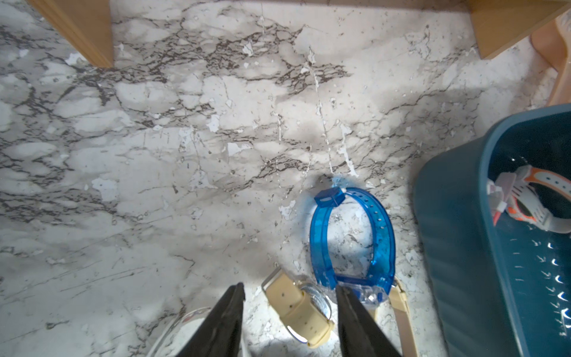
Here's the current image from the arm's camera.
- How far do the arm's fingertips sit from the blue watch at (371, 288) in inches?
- 3.0 inches
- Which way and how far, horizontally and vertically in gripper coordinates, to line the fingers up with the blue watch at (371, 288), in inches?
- right: 2.3 inches, then down: 1.5 inches
